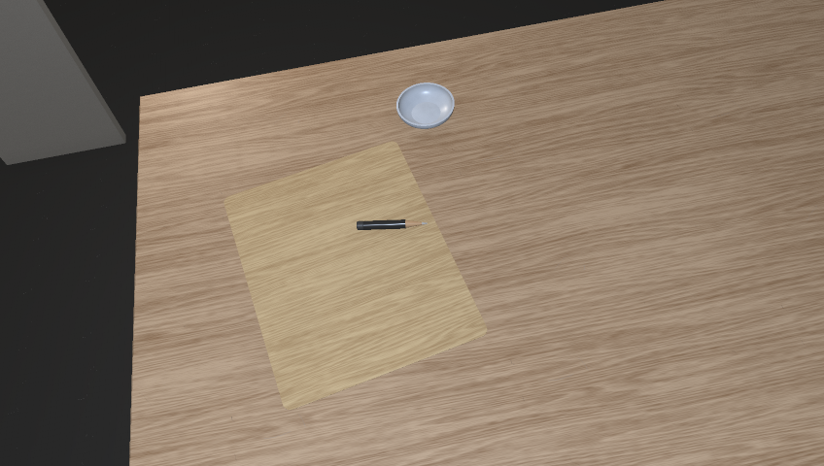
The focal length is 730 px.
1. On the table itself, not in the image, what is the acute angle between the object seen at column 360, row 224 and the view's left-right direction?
0°
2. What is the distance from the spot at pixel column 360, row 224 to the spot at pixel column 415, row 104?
23.9 centimetres
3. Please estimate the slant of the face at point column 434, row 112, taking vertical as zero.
89°
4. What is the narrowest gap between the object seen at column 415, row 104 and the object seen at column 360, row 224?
15.9 centimetres
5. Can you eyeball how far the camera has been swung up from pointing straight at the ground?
33°
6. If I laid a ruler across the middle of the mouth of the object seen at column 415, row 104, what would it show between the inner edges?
8.2 centimetres
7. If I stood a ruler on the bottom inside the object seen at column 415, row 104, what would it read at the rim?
2.0 centimetres
